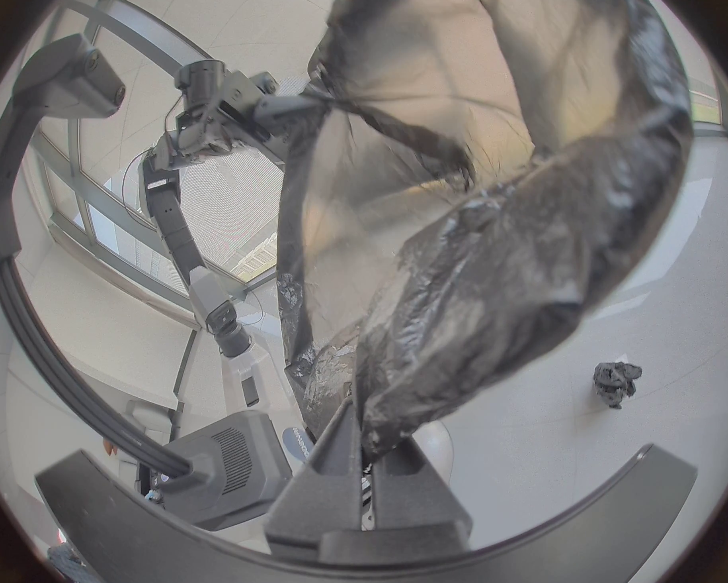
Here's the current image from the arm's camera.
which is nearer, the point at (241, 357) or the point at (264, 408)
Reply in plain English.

Looks like the point at (264, 408).

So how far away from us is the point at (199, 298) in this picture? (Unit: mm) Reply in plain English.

Approximately 412 millimeters.

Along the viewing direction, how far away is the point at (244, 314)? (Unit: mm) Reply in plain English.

Close to 1609 millimeters.

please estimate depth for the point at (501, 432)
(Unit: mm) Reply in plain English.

The depth is 409 millimeters.

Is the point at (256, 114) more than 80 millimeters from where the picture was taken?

Yes.

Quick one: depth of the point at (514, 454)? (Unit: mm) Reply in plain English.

Estimated at 360 millimeters.

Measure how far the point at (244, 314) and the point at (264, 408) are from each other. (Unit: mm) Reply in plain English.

~1495 millimeters

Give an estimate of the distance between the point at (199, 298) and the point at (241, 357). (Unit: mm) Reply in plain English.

Close to 182 millimeters.

